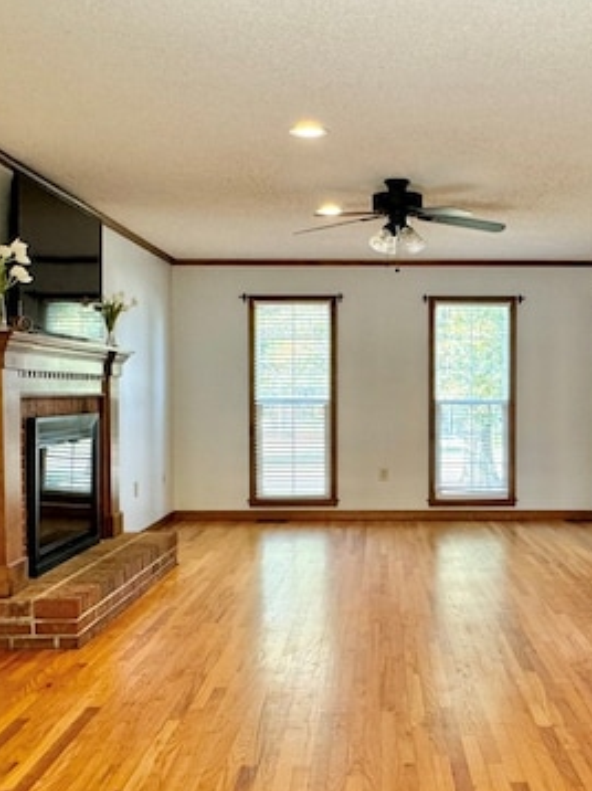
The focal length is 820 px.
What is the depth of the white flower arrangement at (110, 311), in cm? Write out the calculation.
Edges: (100, 319), (134, 298)
Physical size ≈ 27.4 cm
Apparent size = √((134 - 100)² + (319 - 298)²) = 40 px
Depth = focal length × physical size / apparent size = 820 × 27.4 / 40 = 561.7 cm
